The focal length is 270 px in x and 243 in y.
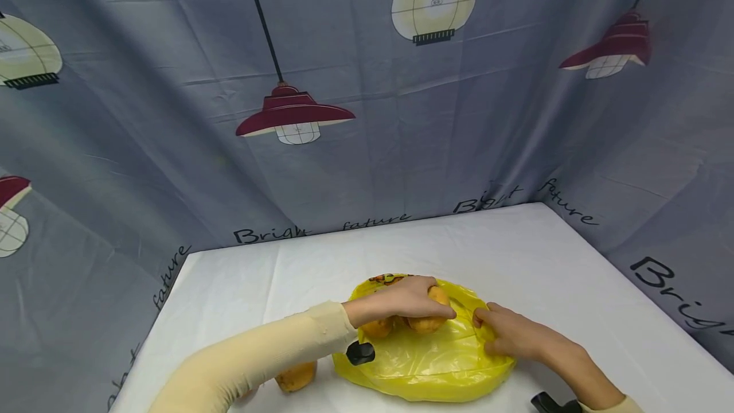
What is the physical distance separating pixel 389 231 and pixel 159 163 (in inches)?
21.40

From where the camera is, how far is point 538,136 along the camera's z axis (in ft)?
2.003

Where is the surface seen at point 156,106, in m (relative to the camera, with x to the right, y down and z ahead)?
(-0.339, -0.185, 0.455)

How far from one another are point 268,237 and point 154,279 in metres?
0.262

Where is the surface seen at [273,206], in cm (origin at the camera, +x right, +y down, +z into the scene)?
(-20.1, 0.0, 64.4)

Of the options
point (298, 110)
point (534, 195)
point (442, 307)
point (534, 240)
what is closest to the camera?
point (442, 307)

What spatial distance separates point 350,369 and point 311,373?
6.6cm

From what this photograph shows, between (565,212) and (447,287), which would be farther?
(565,212)

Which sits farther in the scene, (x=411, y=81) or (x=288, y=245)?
(x=288, y=245)

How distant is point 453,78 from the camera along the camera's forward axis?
44.9 centimetres

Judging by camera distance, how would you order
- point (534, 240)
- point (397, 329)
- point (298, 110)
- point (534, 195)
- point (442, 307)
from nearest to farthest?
point (442, 307), point (298, 110), point (397, 329), point (534, 240), point (534, 195)

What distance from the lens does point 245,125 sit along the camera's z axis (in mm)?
463

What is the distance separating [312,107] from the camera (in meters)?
0.456

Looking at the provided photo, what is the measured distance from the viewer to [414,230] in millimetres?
742

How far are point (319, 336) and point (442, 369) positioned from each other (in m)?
0.266

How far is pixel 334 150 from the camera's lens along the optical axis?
52.6cm

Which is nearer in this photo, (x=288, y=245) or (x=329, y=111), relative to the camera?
(x=329, y=111)

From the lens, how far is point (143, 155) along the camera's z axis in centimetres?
51.2

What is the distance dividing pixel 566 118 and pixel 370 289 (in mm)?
583

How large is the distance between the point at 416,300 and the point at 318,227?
1.287ft

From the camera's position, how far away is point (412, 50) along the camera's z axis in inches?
16.21

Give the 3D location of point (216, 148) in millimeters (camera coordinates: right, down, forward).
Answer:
(-267, -121, 510)

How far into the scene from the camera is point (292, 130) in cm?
48.4
